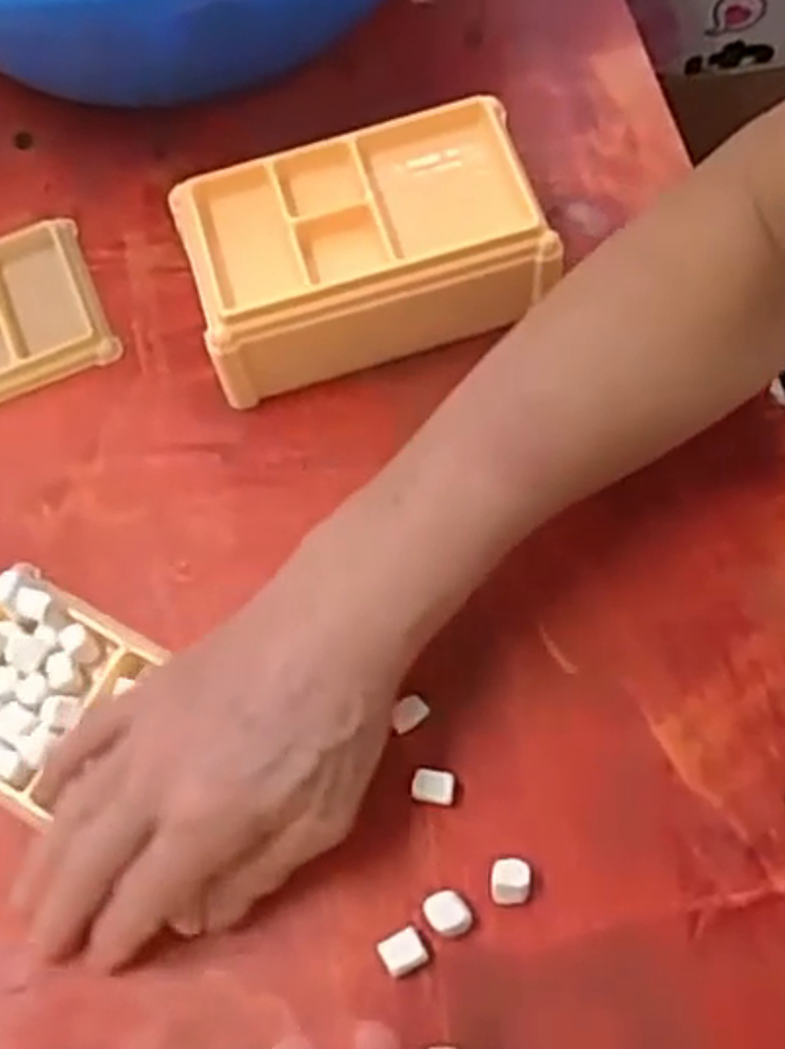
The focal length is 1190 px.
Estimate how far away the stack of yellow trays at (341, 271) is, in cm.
48.0
